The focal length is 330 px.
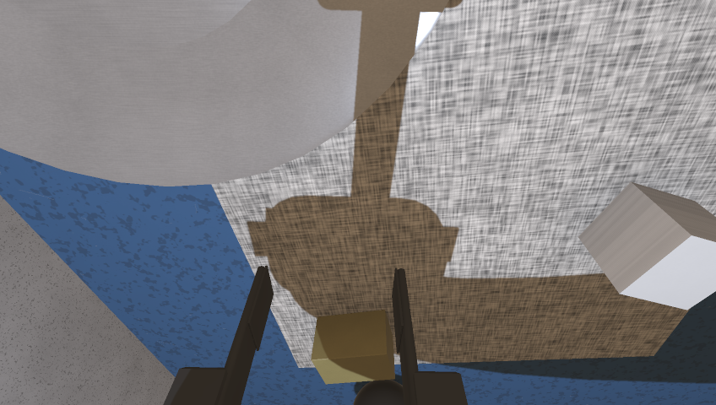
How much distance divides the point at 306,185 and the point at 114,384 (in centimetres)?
45.4

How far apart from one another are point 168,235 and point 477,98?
0.191m

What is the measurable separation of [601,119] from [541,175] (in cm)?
3.5

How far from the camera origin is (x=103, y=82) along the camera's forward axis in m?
0.139

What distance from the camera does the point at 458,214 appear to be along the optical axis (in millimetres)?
186

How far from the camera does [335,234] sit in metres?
0.199

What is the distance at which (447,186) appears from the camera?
17.5cm

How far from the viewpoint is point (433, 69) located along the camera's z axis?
0.140 meters

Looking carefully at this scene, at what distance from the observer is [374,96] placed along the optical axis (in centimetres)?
12.4

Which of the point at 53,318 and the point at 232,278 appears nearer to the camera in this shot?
the point at 232,278

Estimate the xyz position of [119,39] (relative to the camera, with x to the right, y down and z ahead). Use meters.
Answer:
(-0.096, -0.066, 0.133)

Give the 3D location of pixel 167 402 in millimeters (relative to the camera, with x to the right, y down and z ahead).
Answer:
(-49, 52, 85)

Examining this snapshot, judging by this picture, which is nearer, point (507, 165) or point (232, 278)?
point (507, 165)

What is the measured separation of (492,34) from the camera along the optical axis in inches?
5.15

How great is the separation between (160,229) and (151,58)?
0.349ft

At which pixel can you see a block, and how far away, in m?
[354, 348], 0.222 m

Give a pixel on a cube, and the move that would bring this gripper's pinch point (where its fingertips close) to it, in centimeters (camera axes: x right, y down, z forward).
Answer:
[655, 246], offset (14.5, -1.1, 1.8)

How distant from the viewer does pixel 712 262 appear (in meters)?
0.146

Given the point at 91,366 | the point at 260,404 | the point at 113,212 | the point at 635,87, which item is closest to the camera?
the point at 635,87
